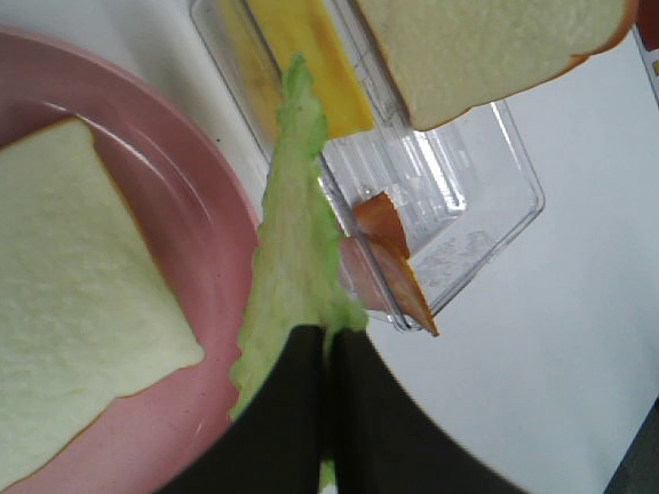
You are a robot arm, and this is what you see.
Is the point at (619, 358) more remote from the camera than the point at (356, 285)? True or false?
True
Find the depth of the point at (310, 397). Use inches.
3.5 inches from the camera.
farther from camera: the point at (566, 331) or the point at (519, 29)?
The point at (566, 331) is further away.
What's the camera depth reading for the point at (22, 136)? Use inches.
The point at (22, 136) sits about 8.3 inches away.
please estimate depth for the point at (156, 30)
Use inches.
Around 9.8 inches.
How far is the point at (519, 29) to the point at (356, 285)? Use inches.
They're about 5.7 inches apart.
